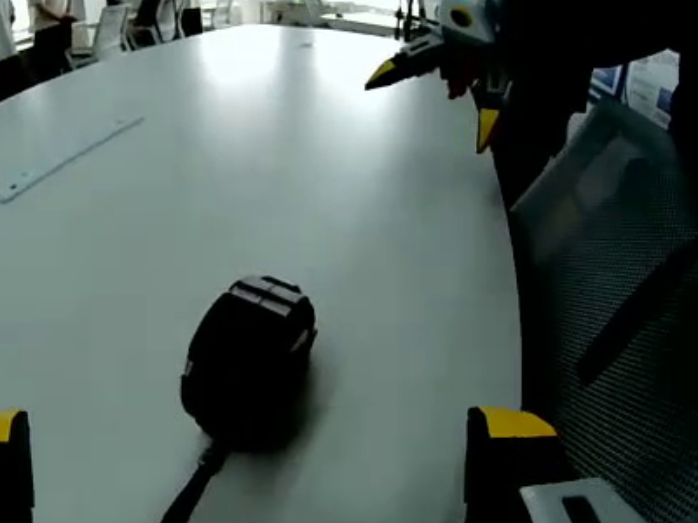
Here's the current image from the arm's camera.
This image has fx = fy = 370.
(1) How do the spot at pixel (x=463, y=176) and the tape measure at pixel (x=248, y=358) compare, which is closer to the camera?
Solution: the tape measure at pixel (x=248, y=358)
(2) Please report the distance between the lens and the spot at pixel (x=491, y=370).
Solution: Depth: 10.2 inches.
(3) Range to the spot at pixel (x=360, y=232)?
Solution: Looks like 14.1 inches.
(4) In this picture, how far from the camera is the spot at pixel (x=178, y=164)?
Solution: 16.3 inches.
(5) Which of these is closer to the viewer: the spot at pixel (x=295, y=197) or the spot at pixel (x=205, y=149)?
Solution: That would be the spot at pixel (x=295, y=197).
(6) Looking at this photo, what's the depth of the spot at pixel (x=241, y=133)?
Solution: Approximately 19.6 inches.
